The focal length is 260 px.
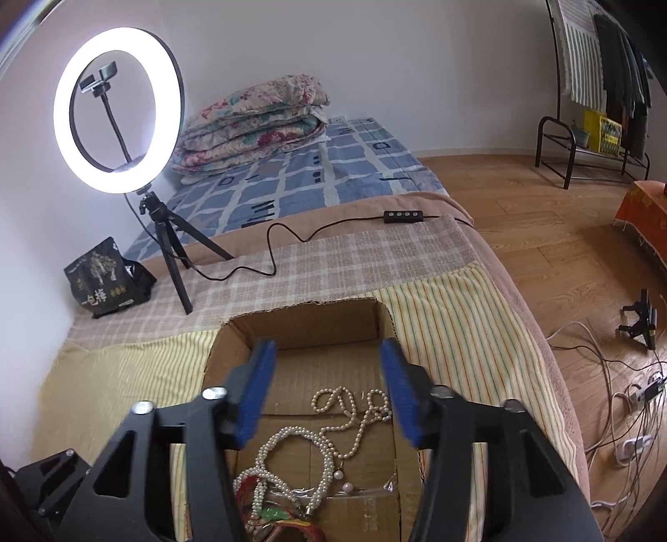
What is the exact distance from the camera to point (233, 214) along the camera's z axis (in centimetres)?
62.5

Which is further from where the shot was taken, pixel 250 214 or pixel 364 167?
pixel 364 167

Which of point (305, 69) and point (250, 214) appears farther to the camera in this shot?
point (305, 69)

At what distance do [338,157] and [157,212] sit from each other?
0.607m

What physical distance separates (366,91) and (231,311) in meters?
1.385

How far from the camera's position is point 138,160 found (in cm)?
25.4

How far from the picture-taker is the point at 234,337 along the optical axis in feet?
0.845

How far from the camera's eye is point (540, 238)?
2.406 ft

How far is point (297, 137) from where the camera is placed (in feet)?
3.034

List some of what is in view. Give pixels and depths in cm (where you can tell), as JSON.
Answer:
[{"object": "black bag", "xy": [104, 279]}, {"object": "tripod", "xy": [160, 212], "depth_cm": 32.9}]

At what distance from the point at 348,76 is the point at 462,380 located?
58.18 inches

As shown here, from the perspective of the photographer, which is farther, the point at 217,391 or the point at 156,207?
the point at 156,207

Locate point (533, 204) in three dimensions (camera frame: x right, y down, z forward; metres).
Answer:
(0.962, -0.340, 0.881)

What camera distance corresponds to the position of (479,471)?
144 millimetres

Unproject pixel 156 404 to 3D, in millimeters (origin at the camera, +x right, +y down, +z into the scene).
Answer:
(-230, 169, 256)

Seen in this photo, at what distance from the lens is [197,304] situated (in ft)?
1.253

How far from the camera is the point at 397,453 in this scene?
175mm

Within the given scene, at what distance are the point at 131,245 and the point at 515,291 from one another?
3.526 feet
